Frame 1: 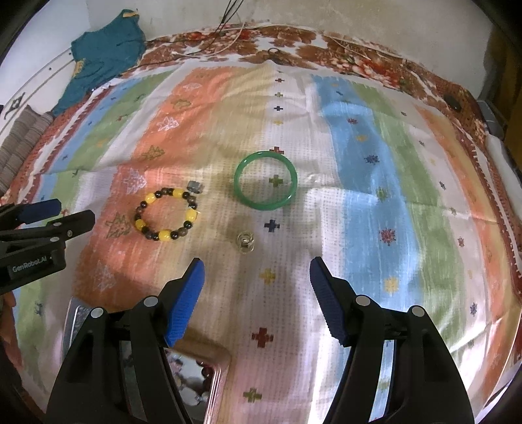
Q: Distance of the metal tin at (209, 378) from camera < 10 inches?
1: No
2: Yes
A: 2
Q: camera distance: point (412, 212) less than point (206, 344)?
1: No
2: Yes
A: 1
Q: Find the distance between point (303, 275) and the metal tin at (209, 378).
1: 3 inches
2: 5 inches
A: 2
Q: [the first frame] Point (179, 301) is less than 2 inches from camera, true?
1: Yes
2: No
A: 2
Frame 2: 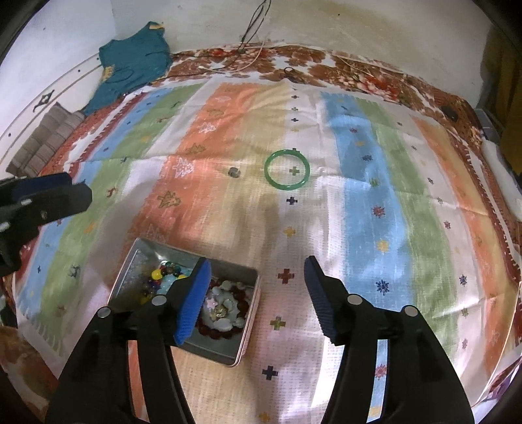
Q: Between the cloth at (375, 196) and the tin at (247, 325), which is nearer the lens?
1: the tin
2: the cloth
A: 1
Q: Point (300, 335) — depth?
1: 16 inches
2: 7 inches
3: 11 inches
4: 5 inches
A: 2
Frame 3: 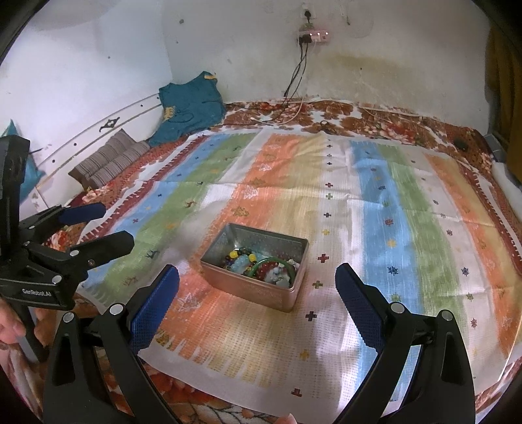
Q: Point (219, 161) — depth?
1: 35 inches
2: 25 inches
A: 2
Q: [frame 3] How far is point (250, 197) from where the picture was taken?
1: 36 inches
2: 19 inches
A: 2
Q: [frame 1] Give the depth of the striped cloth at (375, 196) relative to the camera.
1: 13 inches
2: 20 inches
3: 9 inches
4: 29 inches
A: 3
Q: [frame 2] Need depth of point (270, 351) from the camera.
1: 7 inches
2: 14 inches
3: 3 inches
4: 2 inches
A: 1
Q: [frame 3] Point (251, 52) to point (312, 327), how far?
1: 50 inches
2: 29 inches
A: 1
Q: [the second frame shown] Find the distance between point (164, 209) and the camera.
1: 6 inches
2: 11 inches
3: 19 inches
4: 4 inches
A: 2
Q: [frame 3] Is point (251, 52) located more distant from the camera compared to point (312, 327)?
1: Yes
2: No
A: 1
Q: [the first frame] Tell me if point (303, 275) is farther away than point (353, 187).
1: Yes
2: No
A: 2
